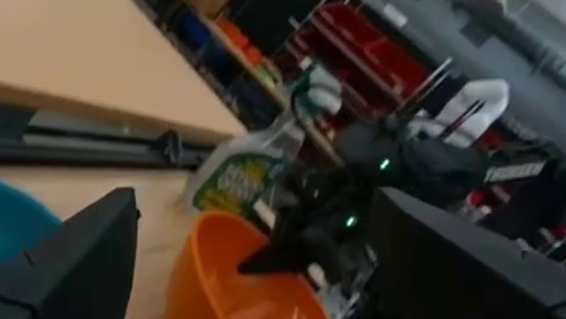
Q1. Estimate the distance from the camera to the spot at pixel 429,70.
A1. About 433 cm from the camera.

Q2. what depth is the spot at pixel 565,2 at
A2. It's about 390 cm away.

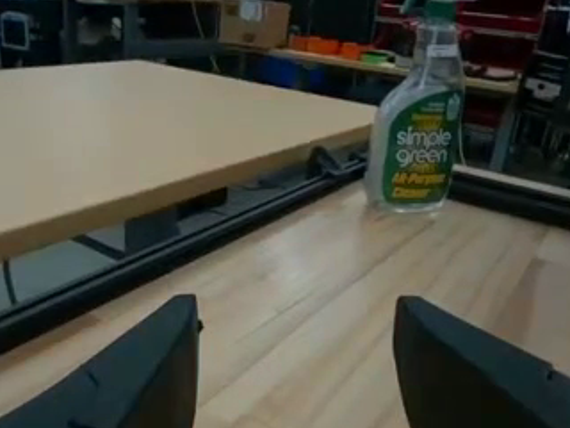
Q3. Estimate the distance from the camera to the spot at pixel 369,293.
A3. About 50 cm from the camera.

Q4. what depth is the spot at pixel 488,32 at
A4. It's about 368 cm away.

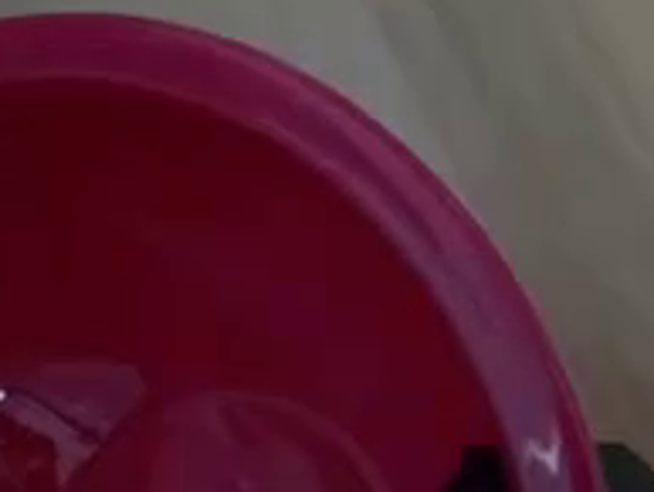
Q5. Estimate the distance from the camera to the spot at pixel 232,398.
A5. About 12 cm from the camera.

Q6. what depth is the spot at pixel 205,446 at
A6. It's about 12 cm away.

